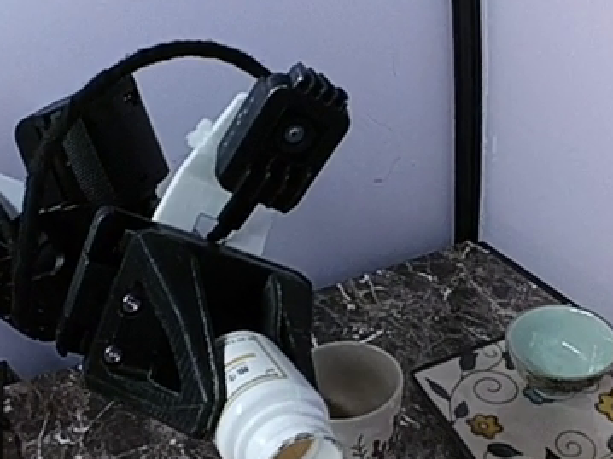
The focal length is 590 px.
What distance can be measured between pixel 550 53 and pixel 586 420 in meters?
0.438

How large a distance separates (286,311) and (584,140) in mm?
574

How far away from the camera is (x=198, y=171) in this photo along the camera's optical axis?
237mm

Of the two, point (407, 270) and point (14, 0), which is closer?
point (14, 0)

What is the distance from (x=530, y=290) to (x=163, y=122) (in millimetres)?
519

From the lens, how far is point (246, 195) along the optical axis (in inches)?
8.74

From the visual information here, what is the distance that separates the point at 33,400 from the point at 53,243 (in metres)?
0.438

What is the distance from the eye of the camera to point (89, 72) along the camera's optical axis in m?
0.626

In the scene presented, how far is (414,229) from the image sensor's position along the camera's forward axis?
893 mm

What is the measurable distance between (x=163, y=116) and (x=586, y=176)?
521 mm

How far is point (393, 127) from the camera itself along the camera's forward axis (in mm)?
815

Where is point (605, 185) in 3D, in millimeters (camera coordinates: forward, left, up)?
(634, -355, 56)

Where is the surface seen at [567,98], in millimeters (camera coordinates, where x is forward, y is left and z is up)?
(661, -320, 165)

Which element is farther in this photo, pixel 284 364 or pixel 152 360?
pixel 152 360

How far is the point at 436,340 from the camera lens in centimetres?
67.6

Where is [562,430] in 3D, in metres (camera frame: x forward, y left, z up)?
(0.507, -0.248, -0.194)

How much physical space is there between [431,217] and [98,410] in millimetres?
563

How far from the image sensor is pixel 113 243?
22.2cm

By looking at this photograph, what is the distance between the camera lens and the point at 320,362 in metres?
0.467

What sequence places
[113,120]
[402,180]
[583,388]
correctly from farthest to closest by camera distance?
[402,180]
[583,388]
[113,120]

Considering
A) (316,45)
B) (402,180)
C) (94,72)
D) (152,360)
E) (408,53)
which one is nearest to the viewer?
(152,360)

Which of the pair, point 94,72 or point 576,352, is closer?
point 576,352

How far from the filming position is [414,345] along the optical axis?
26.47 inches
